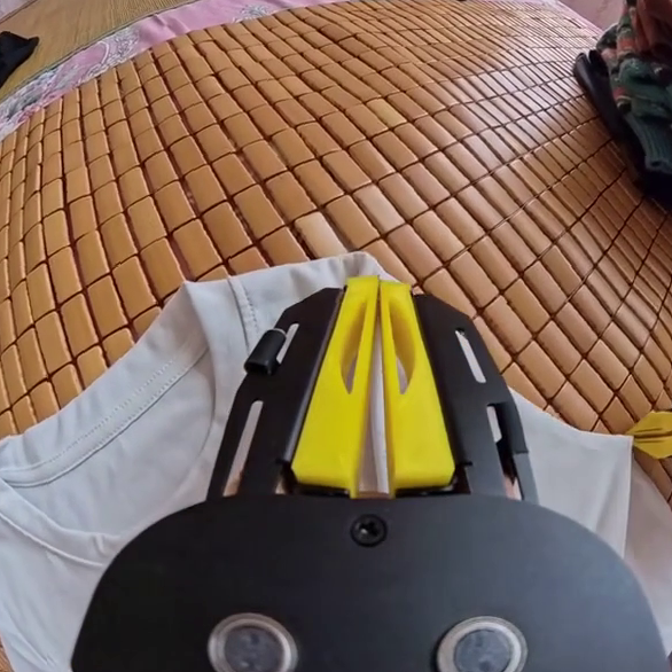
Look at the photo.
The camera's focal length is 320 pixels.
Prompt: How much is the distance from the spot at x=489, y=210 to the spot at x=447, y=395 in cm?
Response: ~20 cm

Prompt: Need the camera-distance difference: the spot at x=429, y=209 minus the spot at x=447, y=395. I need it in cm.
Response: ~14 cm

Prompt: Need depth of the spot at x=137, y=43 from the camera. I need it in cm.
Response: ~27 cm

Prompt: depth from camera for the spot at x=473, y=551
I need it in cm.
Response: ~5 cm

